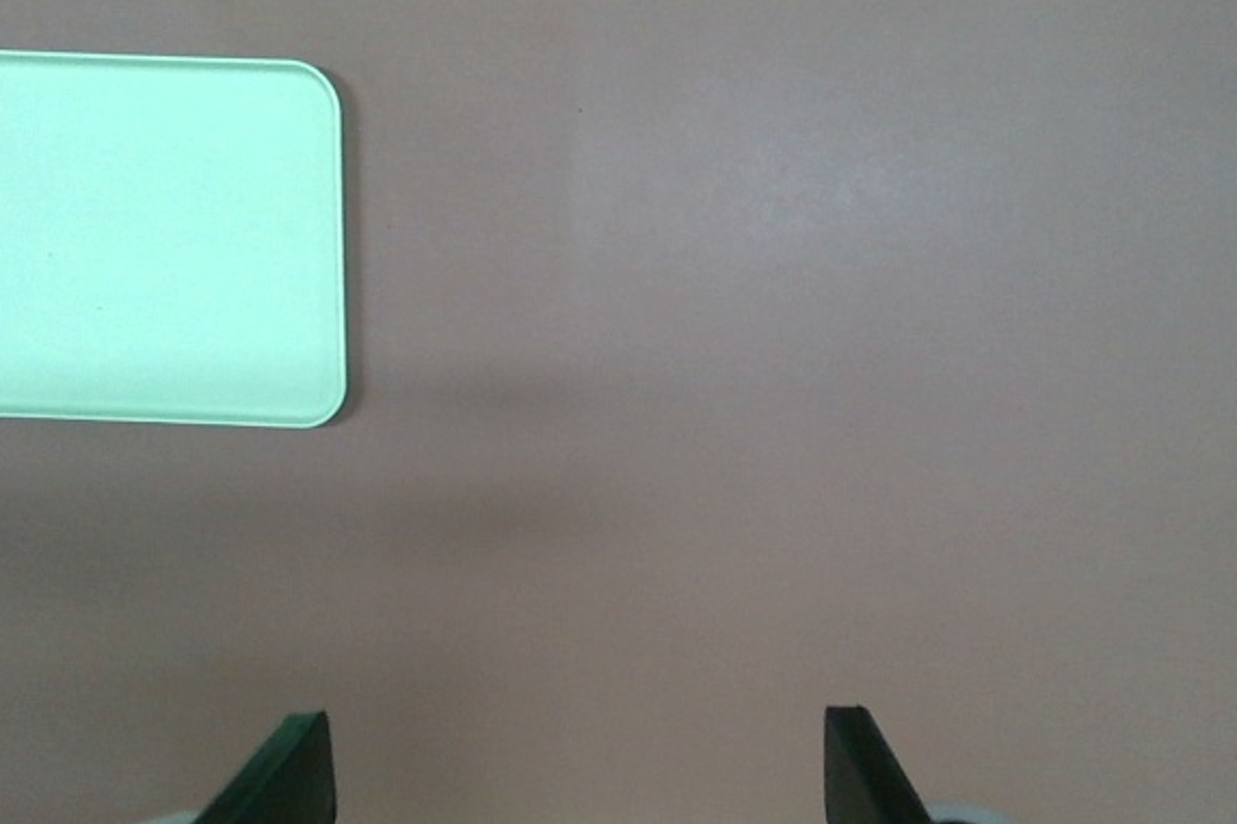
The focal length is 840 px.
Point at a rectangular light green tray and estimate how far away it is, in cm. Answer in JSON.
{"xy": [132, 236], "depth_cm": 61.8}
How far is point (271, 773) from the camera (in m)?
0.125
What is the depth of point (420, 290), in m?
0.625
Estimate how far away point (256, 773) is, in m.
0.124
